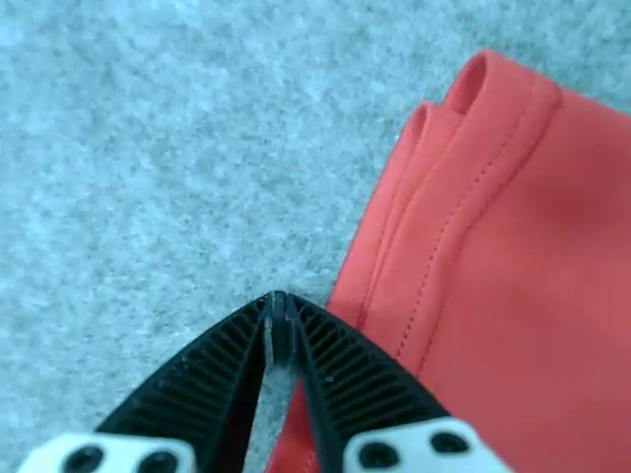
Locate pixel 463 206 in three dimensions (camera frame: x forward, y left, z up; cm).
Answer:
(11.6, -4.1, 0.6)

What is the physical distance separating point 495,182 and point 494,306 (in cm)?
3.3

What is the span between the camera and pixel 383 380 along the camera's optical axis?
0.092m

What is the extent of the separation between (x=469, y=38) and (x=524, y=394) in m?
0.095

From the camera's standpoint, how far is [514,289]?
0.397ft

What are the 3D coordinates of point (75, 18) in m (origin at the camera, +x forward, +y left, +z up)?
(0.110, 0.056, 0.052)

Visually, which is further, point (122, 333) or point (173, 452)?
point (122, 333)

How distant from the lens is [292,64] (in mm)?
112

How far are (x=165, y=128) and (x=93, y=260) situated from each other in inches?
1.59

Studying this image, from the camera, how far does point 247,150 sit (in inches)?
4.54

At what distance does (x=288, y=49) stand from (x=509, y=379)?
10.5cm

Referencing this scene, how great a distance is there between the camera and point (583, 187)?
116 millimetres

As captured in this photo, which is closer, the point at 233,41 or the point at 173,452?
the point at 173,452

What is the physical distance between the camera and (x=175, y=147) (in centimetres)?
11.5

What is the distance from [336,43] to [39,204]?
0.087 metres

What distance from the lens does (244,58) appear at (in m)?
0.112

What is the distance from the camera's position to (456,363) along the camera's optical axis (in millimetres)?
123

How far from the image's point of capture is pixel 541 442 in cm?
12.3

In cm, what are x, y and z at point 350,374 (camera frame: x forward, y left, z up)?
(9.4, -1.0, -3.0)

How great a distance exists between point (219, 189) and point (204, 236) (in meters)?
0.013

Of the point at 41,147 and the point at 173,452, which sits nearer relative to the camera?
the point at 173,452
